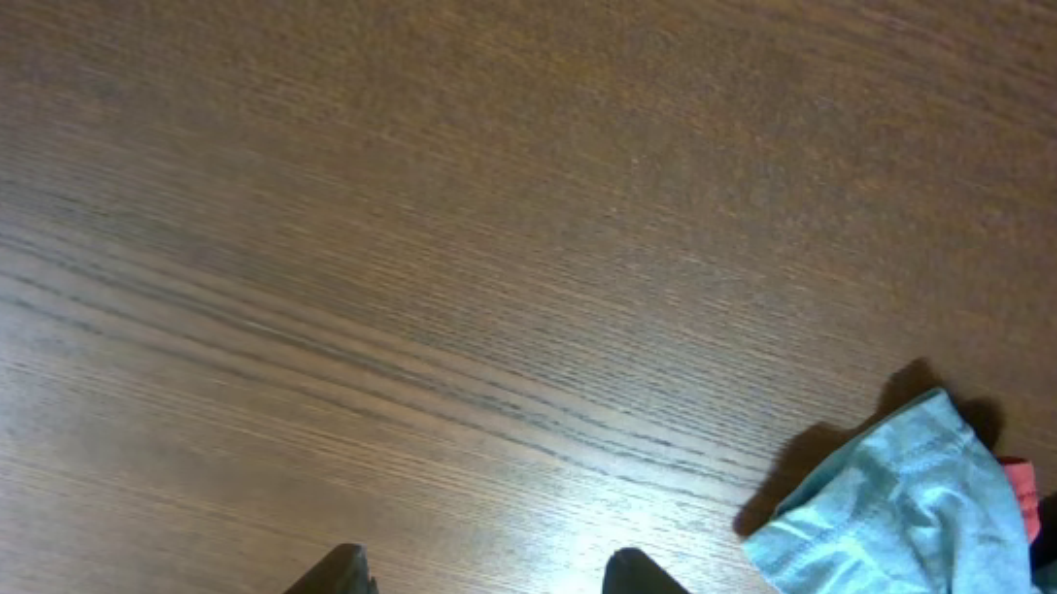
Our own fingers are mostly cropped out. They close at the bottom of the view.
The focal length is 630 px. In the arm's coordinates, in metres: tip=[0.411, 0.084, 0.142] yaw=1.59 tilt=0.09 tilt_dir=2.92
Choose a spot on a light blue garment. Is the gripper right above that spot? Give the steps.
Light blue garment: at (886, 550)
Going straight down, the gripper lands at: (479, 305)
Error right in the picture ~ 0.157 m
Error up in the picture ~ -0.090 m
Picture right, in the arm's axes = (cos(yaw), sin(yaw)) = (cos(1.59), sin(1.59)) = (-0.019, 1.000)
Picture up, in the arm's axes = (-sin(yaw), cos(yaw)) = (-1.000, -0.019)
Move = error right * picture right + error up * picture up = 0.157 * (-0.019, 1.000) + (-0.090) * (-1.000, -0.019) = (0.087, 0.159) m
Goal = tip + move = (0.411, 0.084) + (0.087, 0.159) = (0.498, 0.243) m
Distance to move = sqrt(0.087**2 + 0.159**2) = 0.181 m
Lined up (within 0.02 m)? 0.181 >= 0.02, so no
